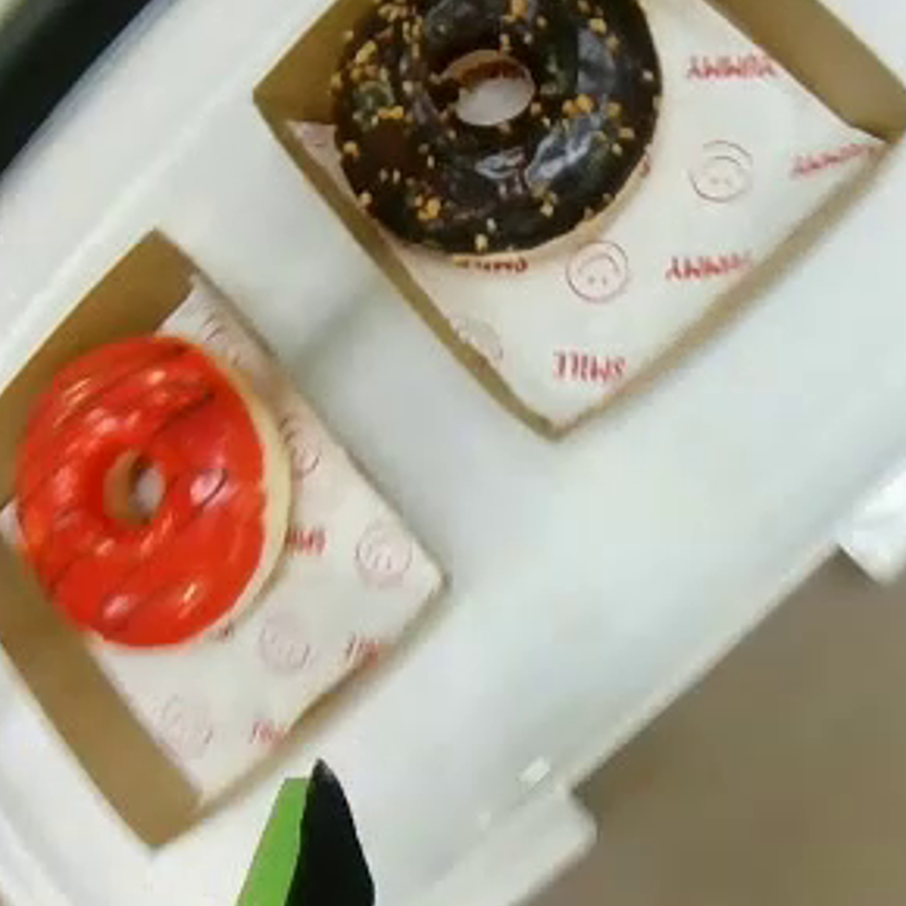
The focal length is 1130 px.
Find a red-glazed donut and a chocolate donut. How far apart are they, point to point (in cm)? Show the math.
Red-glazed donut: pixel (148, 407), depth ≈ 31.0 cm
Chocolate donut: pixel (451, 182), depth ≈ 29.9 cm
Offset in the image plane ≈ 10.7 cm
Depth offset = 31.0 − 29.9 = 1.1 cm
Total distance = √(offset in the image plane² + depth offset²) = √(10.7² + 1.1²) = 10.8 cm
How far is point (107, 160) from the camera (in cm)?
35.5
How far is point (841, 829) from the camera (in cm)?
29.6
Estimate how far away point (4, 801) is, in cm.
33.7
